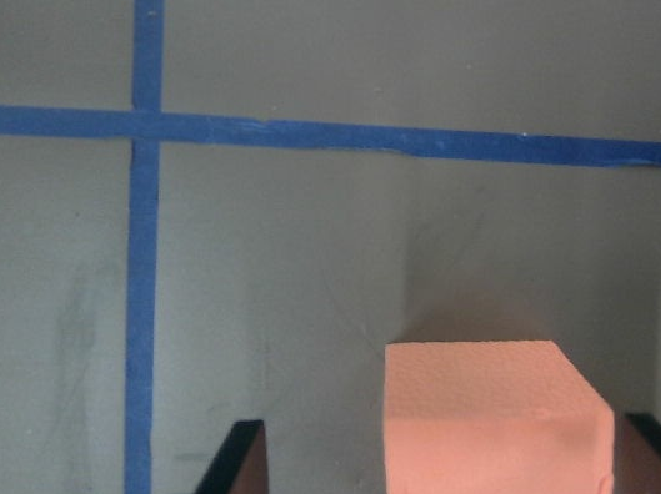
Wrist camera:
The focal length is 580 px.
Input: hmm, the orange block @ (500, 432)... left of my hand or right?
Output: right
